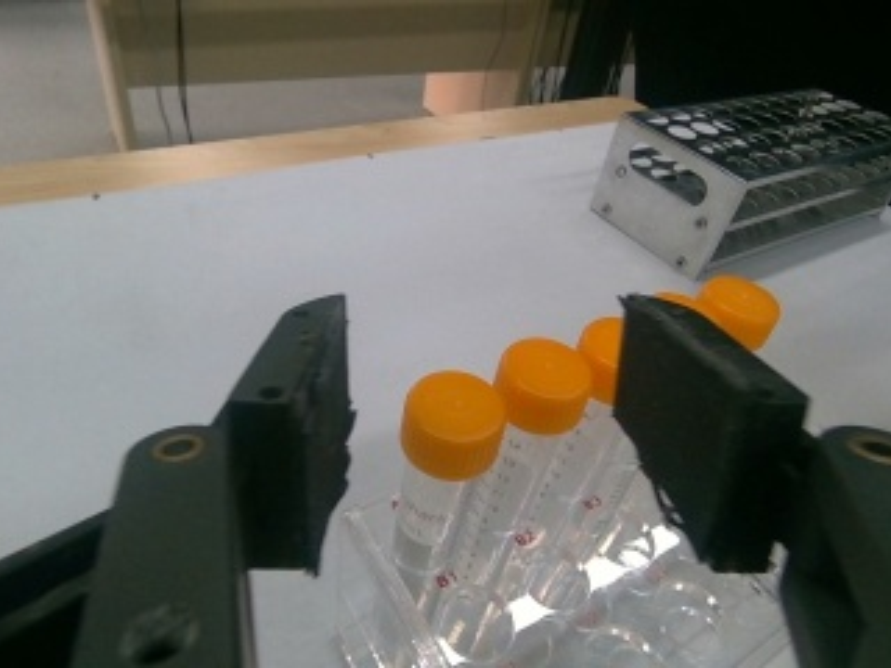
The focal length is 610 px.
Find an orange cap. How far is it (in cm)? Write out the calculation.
Position in the image: (455, 407)
Opposite edges: (438, 478), (464, 375)
Size in the image = sqrt((464 - 438)^2 + (478 - 375)^2) = 106 px
Physical size ≈ 2.2 cm
Distance = focal length * physical size / size in the image = 610 * 2.2 / 106 = 12.7 cm
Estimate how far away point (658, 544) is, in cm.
16.3
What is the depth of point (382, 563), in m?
0.148
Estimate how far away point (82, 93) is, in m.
2.196
